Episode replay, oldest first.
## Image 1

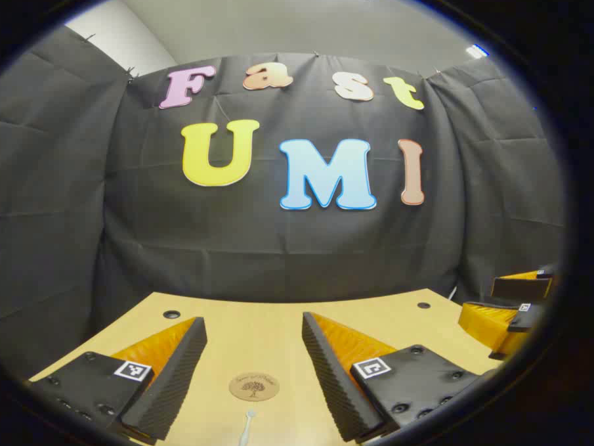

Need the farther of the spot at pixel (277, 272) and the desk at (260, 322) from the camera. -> spot at pixel (277, 272)
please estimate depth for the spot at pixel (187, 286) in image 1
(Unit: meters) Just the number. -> 0.672
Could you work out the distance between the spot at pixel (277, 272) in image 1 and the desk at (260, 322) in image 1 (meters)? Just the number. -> 0.232
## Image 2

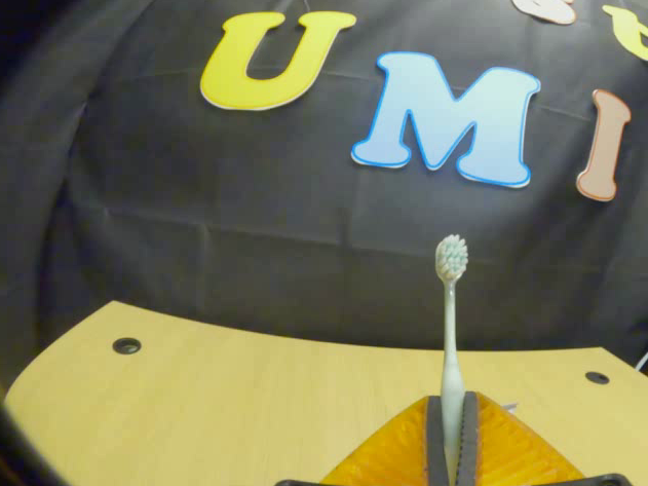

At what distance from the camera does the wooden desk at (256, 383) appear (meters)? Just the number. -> 0.512
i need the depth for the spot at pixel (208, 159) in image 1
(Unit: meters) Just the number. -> 0.667
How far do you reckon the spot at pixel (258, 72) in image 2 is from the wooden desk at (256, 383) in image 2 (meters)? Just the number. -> 0.772
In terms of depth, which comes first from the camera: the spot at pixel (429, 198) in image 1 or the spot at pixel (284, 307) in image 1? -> spot at pixel (284, 307) in image 1
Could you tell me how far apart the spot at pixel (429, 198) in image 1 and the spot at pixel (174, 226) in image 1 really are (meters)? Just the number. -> 1.012
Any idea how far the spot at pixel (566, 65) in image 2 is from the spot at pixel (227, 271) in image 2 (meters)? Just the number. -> 1.147
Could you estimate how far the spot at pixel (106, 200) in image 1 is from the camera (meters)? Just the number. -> 0.652
